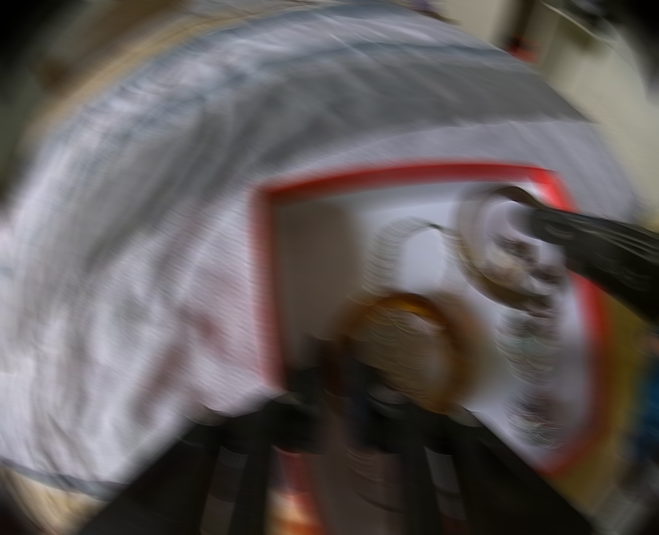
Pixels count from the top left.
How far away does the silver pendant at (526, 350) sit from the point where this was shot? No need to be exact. Roughly 13 cm.
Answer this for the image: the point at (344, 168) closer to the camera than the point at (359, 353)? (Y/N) N.
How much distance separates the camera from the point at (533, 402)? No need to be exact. 11 cm, roughly.
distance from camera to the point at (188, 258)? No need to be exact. I'd say 15 cm.
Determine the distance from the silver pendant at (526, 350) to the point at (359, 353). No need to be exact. They're about 12 cm apart.
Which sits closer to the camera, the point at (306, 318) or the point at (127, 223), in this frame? the point at (306, 318)
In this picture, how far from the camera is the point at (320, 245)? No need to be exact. About 15 cm from the camera.
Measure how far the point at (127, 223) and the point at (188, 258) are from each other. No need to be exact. Close to 9 cm.
